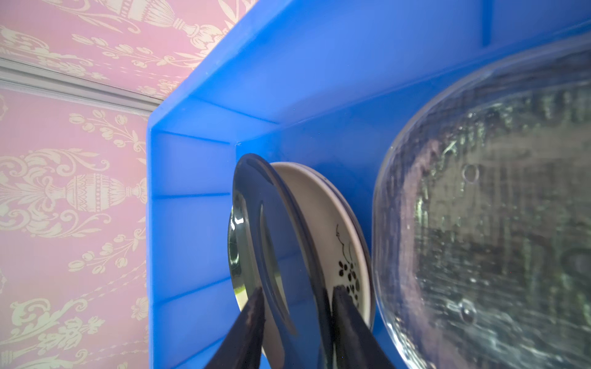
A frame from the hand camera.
How far apart are the fingertips and the bright blue plastic bin near (308, 89)? Roughly is fine.
11 centimetres

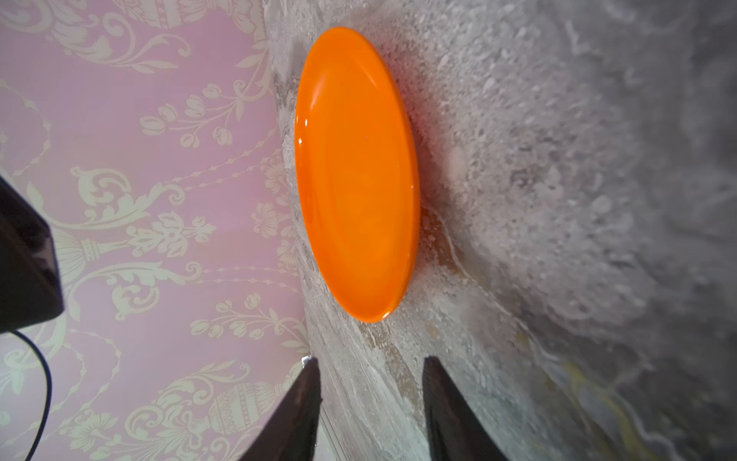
How far apart are the fingertips and the orange plate near (354, 145)? Roughly is fine.
10 centimetres

